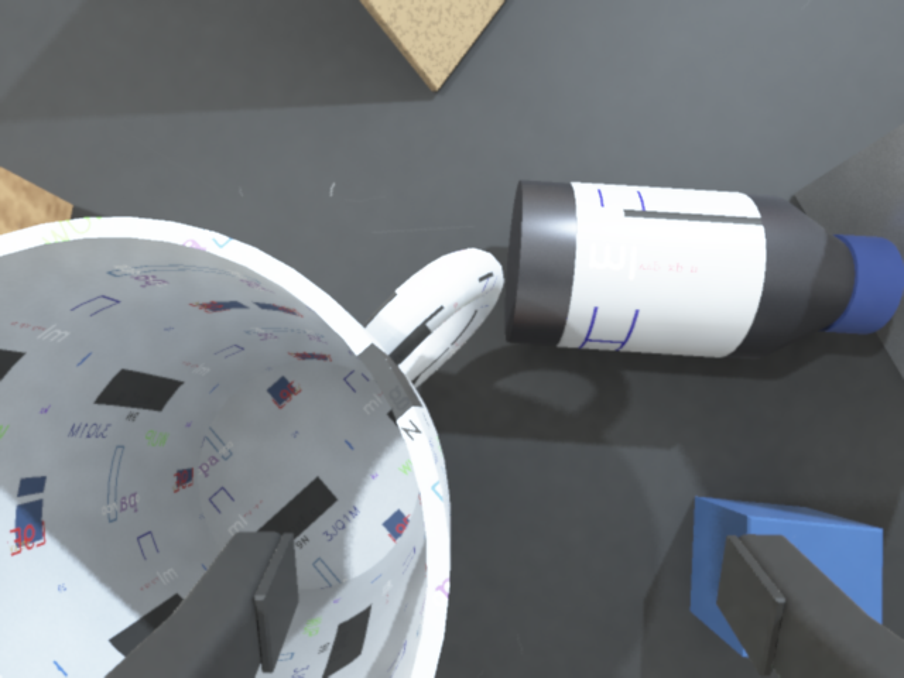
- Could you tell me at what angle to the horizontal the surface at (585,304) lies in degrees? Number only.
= 38
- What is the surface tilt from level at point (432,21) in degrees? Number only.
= 45
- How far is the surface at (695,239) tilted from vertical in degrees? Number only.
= 82
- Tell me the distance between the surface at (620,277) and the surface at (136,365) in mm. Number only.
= 128
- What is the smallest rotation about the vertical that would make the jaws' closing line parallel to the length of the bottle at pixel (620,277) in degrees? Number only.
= 4
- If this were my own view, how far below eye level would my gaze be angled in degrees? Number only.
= 83
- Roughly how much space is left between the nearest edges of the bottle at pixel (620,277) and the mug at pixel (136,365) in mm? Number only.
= 8
